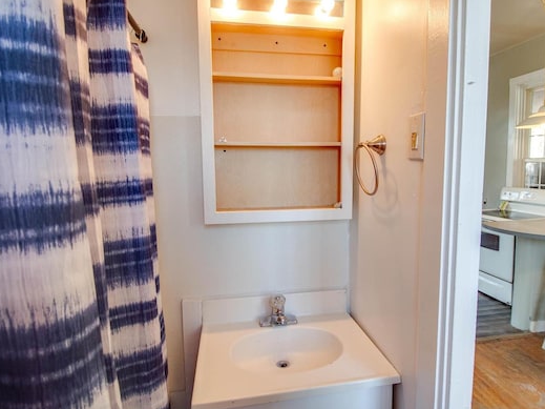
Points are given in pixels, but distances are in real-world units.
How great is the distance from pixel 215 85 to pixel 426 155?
905mm

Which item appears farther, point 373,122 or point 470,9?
point 373,122

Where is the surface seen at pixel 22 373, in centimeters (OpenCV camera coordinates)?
(-32, 22, 41)

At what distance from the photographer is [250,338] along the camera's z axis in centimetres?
127

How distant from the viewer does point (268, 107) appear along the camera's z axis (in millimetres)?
1381

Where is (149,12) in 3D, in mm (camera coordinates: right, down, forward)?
(-478, -749, 1237)

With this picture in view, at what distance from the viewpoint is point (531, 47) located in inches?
120

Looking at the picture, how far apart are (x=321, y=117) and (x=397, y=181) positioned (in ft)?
1.85

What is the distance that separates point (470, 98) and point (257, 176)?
0.86 metres

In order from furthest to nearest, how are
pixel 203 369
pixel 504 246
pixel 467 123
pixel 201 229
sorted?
1. pixel 504 246
2. pixel 201 229
3. pixel 203 369
4. pixel 467 123

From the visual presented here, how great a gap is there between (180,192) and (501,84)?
3800mm

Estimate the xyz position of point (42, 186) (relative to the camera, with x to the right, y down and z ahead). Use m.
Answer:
(-0.30, -0.02, 0.41)

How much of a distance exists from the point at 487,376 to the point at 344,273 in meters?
1.40

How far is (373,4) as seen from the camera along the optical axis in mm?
1149

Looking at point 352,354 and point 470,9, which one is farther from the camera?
point 352,354

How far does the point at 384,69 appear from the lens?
41.8 inches

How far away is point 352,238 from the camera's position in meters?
1.40

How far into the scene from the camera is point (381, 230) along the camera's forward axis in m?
1.11

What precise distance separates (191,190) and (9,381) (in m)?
0.95

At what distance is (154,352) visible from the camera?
2.89 feet

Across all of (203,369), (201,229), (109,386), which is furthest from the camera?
(201,229)

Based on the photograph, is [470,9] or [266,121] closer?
[470,9]

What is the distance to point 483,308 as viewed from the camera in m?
2.87
